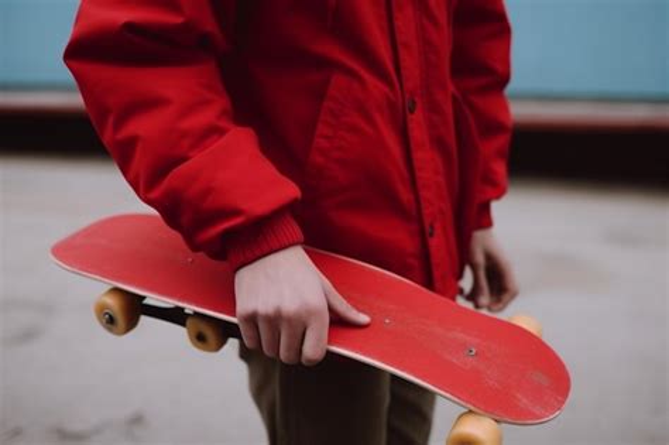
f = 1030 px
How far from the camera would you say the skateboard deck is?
About 1.33 m.

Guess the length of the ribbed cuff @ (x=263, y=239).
About 0.08 m.

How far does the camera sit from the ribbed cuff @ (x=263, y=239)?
About 1.15 m.

